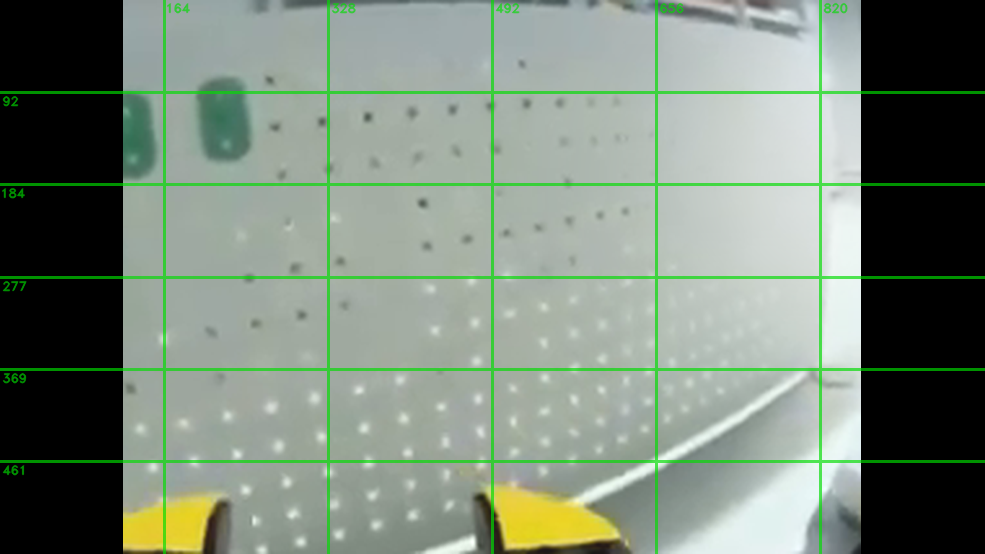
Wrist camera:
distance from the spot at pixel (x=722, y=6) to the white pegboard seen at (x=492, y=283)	3.657 m
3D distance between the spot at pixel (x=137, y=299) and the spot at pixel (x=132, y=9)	2.729 m
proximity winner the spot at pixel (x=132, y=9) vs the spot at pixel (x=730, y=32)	the spot at pixel (x=730, y=32)
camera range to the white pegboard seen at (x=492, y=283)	0.342 m
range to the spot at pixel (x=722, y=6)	3.129 m
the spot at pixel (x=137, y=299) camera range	0.242 m
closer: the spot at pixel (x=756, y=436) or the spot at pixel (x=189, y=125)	the spot at pixel (x=189, y=125)
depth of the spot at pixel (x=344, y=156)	0.283 m
